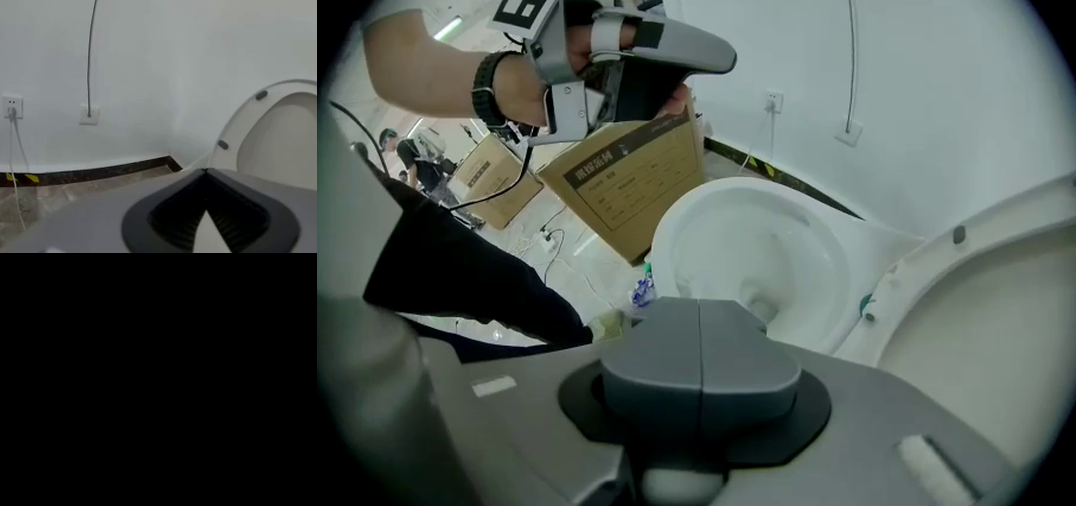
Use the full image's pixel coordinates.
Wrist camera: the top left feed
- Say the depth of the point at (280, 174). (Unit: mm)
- 289 mm.
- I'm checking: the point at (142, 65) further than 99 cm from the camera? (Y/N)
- N.
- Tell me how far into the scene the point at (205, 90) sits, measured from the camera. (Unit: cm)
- 82.7 cm.
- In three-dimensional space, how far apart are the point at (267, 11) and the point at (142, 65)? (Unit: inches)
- 29.2 in.
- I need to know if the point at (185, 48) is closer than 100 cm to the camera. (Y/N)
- Y.
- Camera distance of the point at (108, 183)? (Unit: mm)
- 877 mm.
